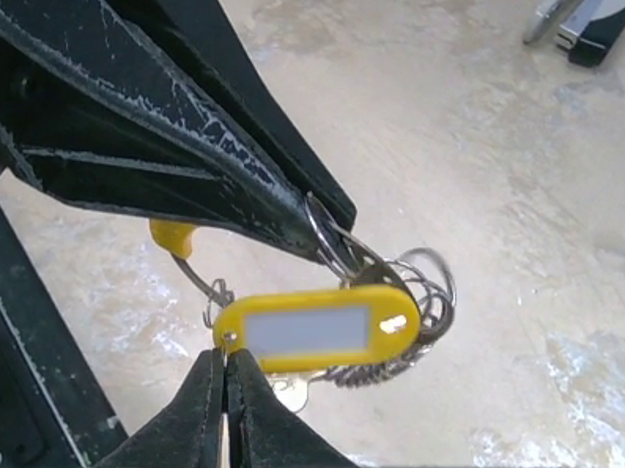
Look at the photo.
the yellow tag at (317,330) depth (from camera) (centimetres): 15.0
